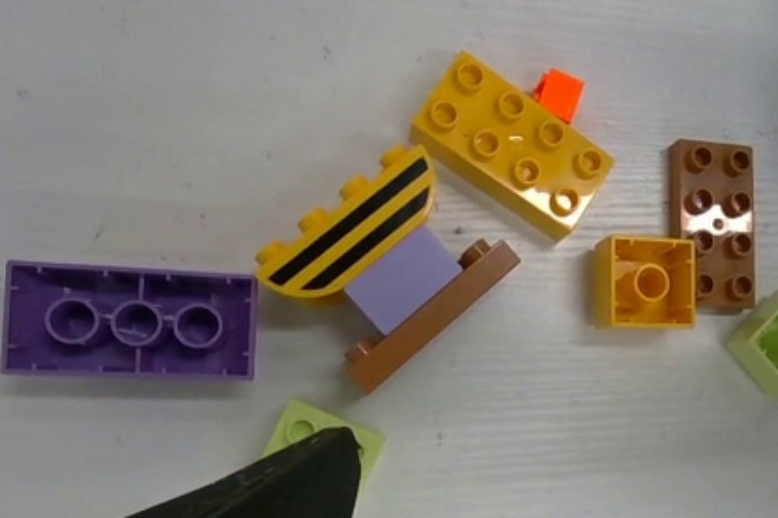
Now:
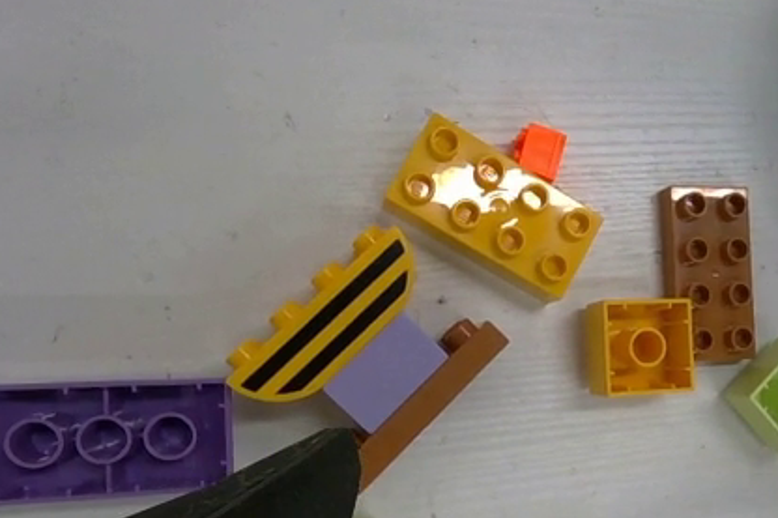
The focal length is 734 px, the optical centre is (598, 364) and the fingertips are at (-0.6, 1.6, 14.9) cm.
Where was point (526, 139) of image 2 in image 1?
[546, 83]
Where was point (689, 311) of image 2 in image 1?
[692, 252]
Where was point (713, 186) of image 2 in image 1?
[720, 143]
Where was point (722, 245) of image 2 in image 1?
[727, 198]
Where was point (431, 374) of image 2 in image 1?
[445, 285]
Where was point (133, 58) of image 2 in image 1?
out of view
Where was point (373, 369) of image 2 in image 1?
[391, 275]
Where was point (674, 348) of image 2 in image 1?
[676, 287]
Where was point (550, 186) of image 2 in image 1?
[567, 126]
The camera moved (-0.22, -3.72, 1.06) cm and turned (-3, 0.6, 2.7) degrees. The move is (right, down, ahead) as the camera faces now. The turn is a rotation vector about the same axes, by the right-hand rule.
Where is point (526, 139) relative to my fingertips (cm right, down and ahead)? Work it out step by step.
Same point in image 1: (546, 83)
Lens distortion: small
Corrected for the turn = (546, 83) rotated by (3, -0.6, -2.7) degrees = (523, 41)
Parallax in y = 41 − 139 = -98 px
Pixels from centre = 41 − 364 = -323 px
Depth = (focal length × move down − pixels from centre × move ahead) / parallax = (734 × (-3.72) − (-323) × 1.06) / (-98) = (-2730.48 − (-342.38)) / (-98) = -2388.1 / (-98) = 24.4 cm
Right of the camera = (x − centre x) × depth / focal length = (526 − 598) × 24.4 / 734 = -2.4 cm
Down from the camera = (y − centre y) × depth / focal length = (139 − 364) × 24.4 / 734 = -7.5 cm
From the fingertips = (right, down, depth) − fingertips = (-2.4, -7.5, 24.4) − (-0.6, 1.6, 14.9) = (-1.8, -9.1, 9.5) cm
Between the fingers? no
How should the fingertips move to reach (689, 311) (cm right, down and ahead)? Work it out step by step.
Same point in image 1: (692, 252)
Lens distortion: small
Corrected for the turn = (692, 252) rotated by (3, -0.6, -2.7) degrees = (679, 208)
Parallax in y = 208 − 311 = -103 px
Pixels from centre = 208 − 364 = -156 px
Depth = (focal length × move down − pixels from centre × move ahead) / parallax = (734 × (-3.72) − (-156) × 1.06) / (-103) = (-2730.48 − (-165.36)) / (-103) = -2565.12 / (-103) = 24.9 cm
Right of the camera = (x − centre x) × depth / focal length = (689 − 598) × 24.9 / 734 = 3.1 cm
Down from the camera = (y − centre y) × depth / focal length = (311 − 364) × 24.9 / 734 = -1.8 cm
From the fingertips = (right, down, depth) − fingertips = (3.1, -1.8, 24.9) − (-0.6, 1.6, 14.9) = (3.7, -3.4, 10.0) cm
Between the fingers? no
